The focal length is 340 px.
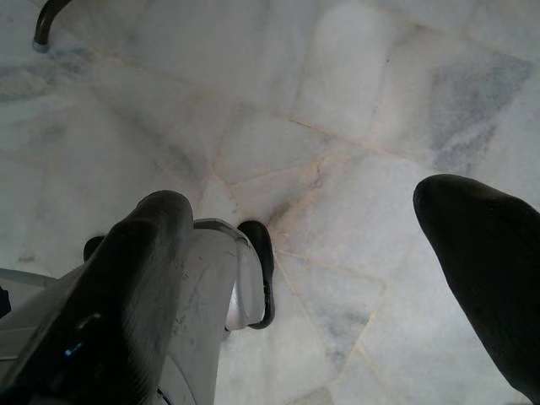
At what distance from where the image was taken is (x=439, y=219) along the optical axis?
8.9 cm

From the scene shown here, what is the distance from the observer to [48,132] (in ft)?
2.157

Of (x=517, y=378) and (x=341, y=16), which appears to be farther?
(x=341, y=16)

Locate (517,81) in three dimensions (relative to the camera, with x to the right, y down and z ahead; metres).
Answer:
(0.451, -0.215, 0.618)

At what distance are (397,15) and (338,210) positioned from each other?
1.250 feet

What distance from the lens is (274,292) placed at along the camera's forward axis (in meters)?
0.632

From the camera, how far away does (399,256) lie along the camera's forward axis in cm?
62.0

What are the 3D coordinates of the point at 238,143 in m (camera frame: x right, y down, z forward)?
(-0.061, -0.103, 0.635)

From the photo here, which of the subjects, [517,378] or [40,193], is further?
[40,193]

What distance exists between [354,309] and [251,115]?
0.407 m

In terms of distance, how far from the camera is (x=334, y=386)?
2.045 feet

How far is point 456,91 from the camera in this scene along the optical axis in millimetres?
623

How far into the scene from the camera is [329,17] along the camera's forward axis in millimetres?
635

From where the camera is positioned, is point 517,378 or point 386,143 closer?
point 517,378

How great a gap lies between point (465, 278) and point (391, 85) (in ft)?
2.037

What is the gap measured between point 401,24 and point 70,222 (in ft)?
2.400

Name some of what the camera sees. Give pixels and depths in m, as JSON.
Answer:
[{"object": "pale marble floor", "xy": [354, 101], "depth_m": 0.629}]

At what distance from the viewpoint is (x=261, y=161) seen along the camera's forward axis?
0.632 metres
